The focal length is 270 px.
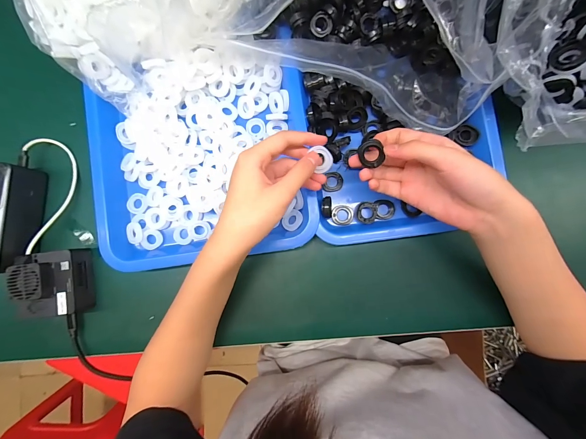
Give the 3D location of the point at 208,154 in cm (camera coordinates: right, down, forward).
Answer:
(-10.7, -8.2, 34.3)

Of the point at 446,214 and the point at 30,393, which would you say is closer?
the point at 446,214

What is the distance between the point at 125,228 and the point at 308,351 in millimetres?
354

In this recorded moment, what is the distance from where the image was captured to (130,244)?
341 millimetres

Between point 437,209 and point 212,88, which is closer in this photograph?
point 437,209

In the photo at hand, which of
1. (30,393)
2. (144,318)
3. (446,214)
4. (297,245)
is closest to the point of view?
(446,214)

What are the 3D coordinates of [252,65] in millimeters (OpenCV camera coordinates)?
(-51, -192, 337)

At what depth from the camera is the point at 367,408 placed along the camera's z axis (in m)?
0.300

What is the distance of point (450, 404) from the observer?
0.307 metres

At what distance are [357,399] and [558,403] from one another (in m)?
0.188

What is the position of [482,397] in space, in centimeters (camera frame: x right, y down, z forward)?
(21.2, 20.0, 30.2)

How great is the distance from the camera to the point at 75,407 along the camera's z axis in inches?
36.28

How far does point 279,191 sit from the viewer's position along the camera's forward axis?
0.772 feet

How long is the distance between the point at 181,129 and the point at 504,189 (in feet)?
1.145

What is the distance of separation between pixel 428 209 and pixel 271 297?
7.93 inches

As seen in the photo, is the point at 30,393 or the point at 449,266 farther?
the point at 30,393

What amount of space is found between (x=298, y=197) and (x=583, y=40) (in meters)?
0.293

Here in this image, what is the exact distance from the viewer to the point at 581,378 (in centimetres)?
24.6

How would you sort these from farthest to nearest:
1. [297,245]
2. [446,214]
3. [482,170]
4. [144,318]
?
[144,318]
[297,245]
[446,214]
[482,170]

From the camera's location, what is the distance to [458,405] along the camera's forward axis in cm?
30.2

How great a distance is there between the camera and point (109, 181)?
0.336 m

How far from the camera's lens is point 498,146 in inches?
11.97

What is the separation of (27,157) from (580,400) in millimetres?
648
